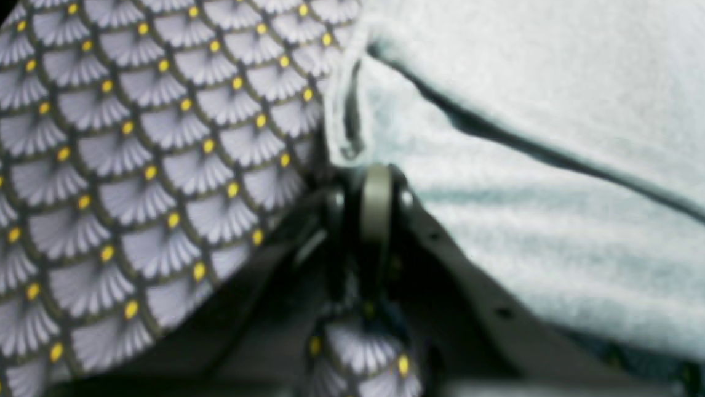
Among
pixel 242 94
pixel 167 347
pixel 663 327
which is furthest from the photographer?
pixel 242 94

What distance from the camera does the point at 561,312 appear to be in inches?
5.52

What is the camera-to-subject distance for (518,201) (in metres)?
0.161

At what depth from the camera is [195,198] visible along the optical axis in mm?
163

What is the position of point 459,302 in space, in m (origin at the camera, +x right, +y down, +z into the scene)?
(0.021, 0.021, 0.066)

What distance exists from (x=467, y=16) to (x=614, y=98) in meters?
0.101

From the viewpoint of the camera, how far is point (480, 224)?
0.506 feet

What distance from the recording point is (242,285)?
6.7cm

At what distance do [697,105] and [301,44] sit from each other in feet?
0.802

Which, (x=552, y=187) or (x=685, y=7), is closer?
(x=552, y=187)

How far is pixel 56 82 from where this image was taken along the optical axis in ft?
0.573

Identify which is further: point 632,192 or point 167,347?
point 632,192

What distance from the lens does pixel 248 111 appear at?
0.180 meters

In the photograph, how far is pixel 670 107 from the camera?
198mm

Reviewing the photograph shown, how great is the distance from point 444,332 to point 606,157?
0.541 feet

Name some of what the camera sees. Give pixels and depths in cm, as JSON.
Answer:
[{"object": "T-shirt", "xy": [574, 136], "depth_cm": 18.0}, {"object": "tablecloth", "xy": [114, 166], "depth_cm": 16.4}]

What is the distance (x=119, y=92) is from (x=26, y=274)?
0.096m

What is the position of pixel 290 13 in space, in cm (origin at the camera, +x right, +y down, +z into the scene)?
(-3.7, -10.9, 20.1)
